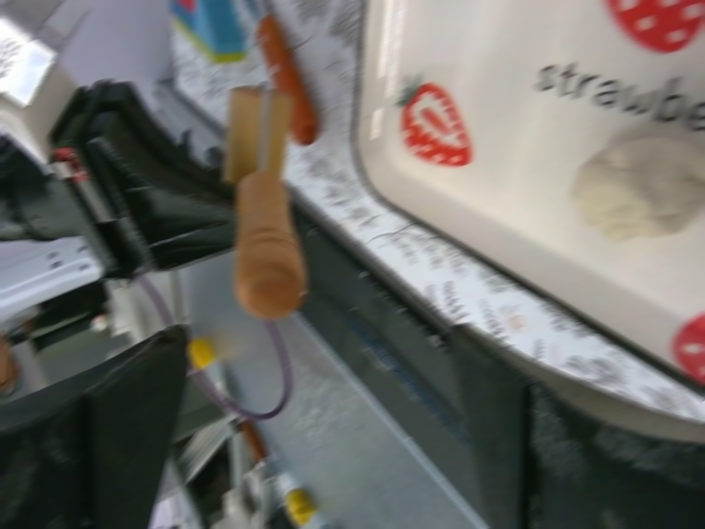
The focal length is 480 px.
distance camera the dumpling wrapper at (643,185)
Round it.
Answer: Around 18 cm.
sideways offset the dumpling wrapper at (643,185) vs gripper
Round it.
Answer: Roughly 13 cm right.
